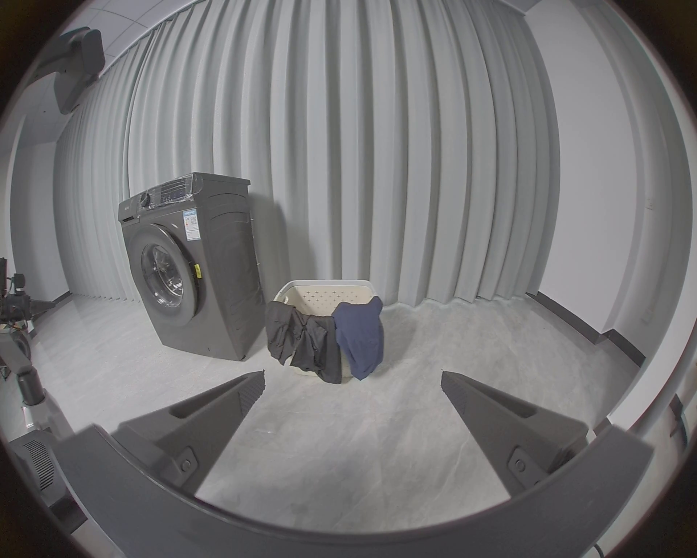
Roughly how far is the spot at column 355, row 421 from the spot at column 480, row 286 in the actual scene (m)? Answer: distance from the spot at column 355, row 421 to the spot at column 480, row 286 is roughly 1.29 metres
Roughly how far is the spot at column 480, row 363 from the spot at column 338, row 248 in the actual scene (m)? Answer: distance from the spot at column 480, row 363 to the spot at column 338, row 248 is roughly 1.01 metres
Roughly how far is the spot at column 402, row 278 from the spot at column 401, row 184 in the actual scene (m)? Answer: distance from the spot at column 402, row 278 to the spot at column 401, row 184 is roughly 0.60 metres
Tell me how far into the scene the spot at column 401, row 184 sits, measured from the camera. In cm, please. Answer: Relative to the camera, the spot at column 401, row 184 sits at a depth of 101 centimetres.
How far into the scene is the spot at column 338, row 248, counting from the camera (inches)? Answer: Looking through the camera, the spot at column 338, row 248 is about 46 inches away.
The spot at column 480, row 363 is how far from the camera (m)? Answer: The spot at column 480, row 363 appears at a camera distance of 0.76 metres.
